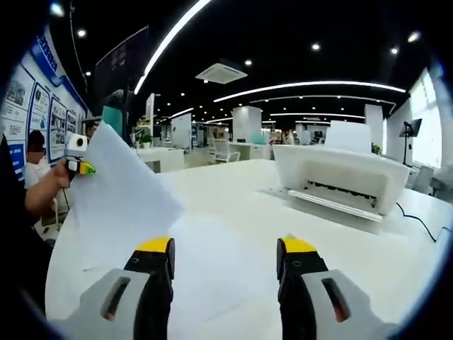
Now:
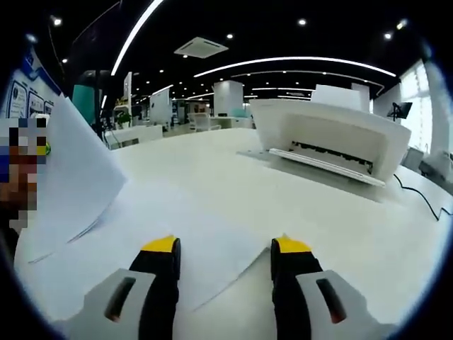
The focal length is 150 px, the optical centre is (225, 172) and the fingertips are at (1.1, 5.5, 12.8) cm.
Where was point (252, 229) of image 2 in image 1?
[271, 257]
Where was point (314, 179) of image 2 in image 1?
[324, 217]
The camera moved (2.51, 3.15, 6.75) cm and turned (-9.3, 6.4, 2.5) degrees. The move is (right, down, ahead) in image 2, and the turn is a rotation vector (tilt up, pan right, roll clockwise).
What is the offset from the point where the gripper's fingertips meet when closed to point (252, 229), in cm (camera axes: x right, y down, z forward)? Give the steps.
In image 1: (271, 257)
Lens distortion: too large to triangulate
Estimated depth ≈ 14.1 cm
Right of the camera ≈ 2.7 cm
Down from the camera ≈ 5.7 cm
From the fingertips = (right, down, depth) − fingertips = (2.7, 5.7, 14.1) − (1.1, 5.5, 12.8) = (1.6, 0.2, 1.3) cm
Between the fingers? maybe
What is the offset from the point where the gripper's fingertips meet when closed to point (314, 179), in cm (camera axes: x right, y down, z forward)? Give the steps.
In image 1: (324, 217)
Lens distortion: too large to triangulate
Estimated depth ≈ 24.8 cm
Right of the camera ≈ 16.9 cm
Down from the camera ≈ 1.4 cm
From the fingertips = (right, down, depth) − fingertips = (16.9, 1.4, 24.8) − (1.1, 5.5, 12.8) = (15.8, -4.1, 12.0) cm
Between the fingers? no
